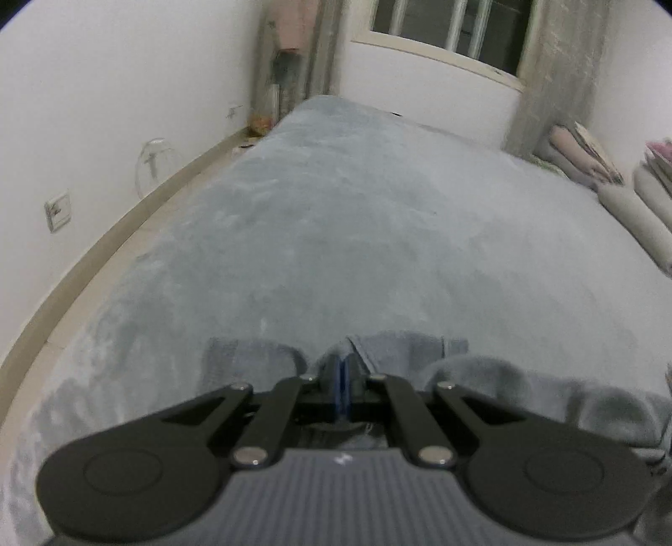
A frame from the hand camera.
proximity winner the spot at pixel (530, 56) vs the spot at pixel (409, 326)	the spot at pixel (409, 326)
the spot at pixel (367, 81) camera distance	78 inches
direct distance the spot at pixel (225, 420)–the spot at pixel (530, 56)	114 inches
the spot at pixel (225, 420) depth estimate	3 inches
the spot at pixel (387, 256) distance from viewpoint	13 inches
